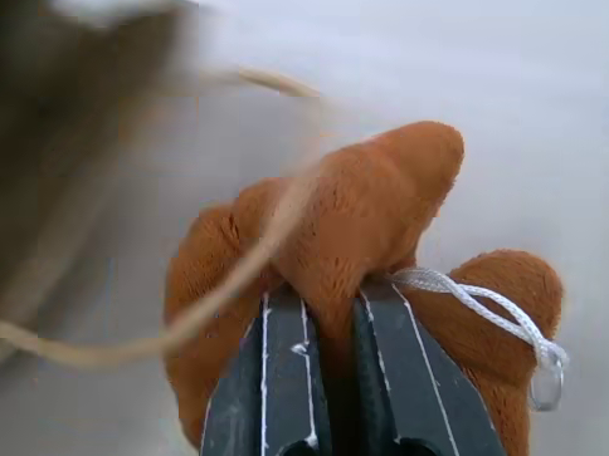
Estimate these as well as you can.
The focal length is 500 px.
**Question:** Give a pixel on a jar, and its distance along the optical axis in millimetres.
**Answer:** Can't see any jar.

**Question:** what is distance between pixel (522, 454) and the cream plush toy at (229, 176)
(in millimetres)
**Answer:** Not visible.

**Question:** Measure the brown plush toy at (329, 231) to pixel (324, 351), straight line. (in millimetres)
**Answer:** 21 mm.

